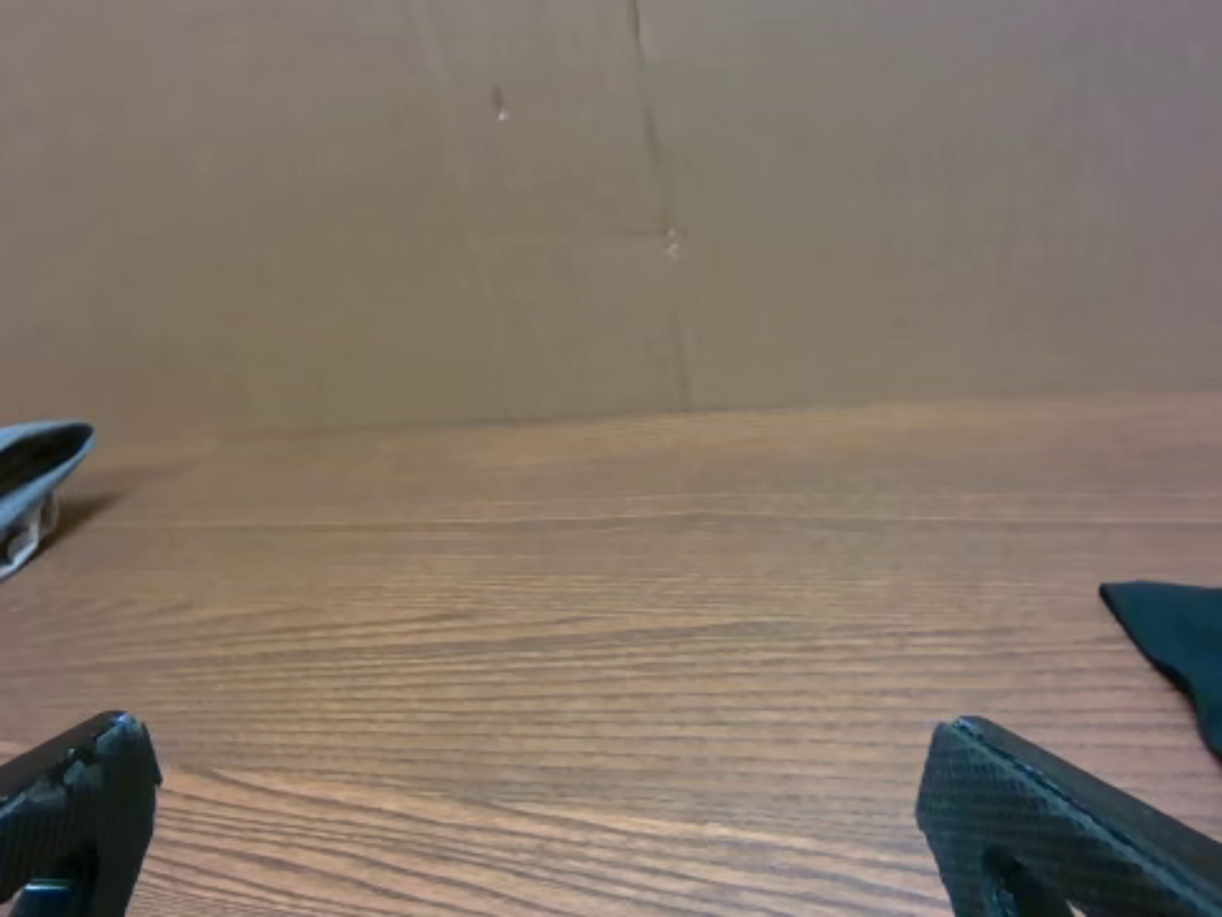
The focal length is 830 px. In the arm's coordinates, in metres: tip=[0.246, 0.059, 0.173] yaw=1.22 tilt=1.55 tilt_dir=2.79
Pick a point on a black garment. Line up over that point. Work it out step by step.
Black garment: at (1210, 632)
Where the gripper would land: below the picture
Offset right in the picture ≈ 0.241 m
Offset up in the picture ≈ 0.195 m
Picture right, in the arm's axes = (cos(yaw), sin(yaw)) = (cos(1.22), sin(1.22)) = (0.344, 0.939)
Picture up, in the arm's axes = (-sin(yaw), cos(yaw)) = (-0.939, 0.344)
Move = offset right * picture right + offset up * picture up = 0.241 * (0.344, 0.939) + 0.195 * (-0.939, 0.344) = (-0.100, 0.293) m
Target = tip + move = (0.246, 0.059) + (-0.100, 0.293) = (0.146, 0.352) m
Length of the move = sqrt((-0.100)^2 + 0.293^2) = 0.310 m
Lined up to begin with (within 0.02 m)? 0.310 >= 0.02, so no
